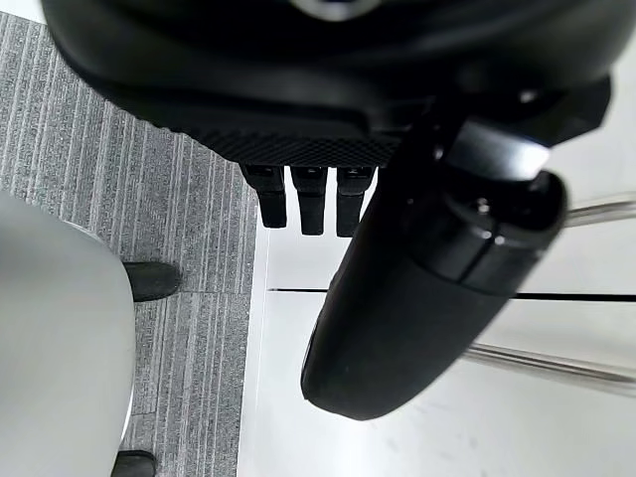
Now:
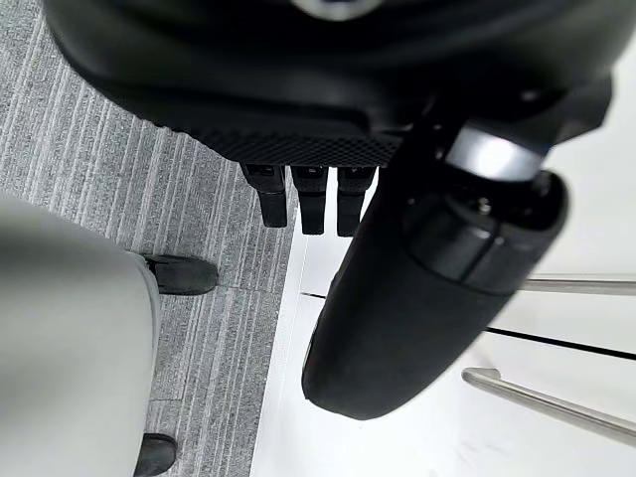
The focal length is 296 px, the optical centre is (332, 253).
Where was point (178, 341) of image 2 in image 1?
[145, 353]
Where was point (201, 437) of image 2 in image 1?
[180, 448]
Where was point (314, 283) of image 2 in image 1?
[280, 279]
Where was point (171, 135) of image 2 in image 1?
[115, 142]
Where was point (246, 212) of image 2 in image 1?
[204, 214]
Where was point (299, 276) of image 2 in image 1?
[265, 275]
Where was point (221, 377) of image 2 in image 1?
[195, 384]
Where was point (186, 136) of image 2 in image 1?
[131, 141]
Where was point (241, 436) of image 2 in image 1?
[223, 441]
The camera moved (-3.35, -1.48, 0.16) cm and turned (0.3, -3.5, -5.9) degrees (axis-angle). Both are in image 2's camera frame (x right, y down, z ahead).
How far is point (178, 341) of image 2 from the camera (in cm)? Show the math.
Match in image 1: (145, 353)
Lens distortion: small
Corrected for the turn = (145, 353) rotated by (-0.3, 3.5, 5.9) degrees = (160, 333)
Shift in x = 160 - 178 = -18 px
Pixels from centre = 160 - 332 = -172 px
Depth = (focal length * move right - pixels from centre * move ahead) / shift = (296 * (-3.35) - (-172) * 0.16) / (-18) = (-991.6 - (-27.52)) / (-18) = -964.08 / (-18) = 53.6 cm
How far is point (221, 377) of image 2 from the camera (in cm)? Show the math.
Match in image 1: (195, 384)
Lens distortion: small
Corrected for the turn = (195, 384) rotated by (-0.3, 3.5, 5.9) degrees = (204, 369)
Shift in x = 204 - 221 = -17 px
Pixels from centre = 204 - 332 = -128 px
Depth = (focal length * move right - pixels from centre * move ahead) / shift = (296 * (-3.35) - (-128) * 0.16) / (-17) = (-991.6 - (-20.48)) / (-17) = -971.12 / (-17) = 57.1 cm
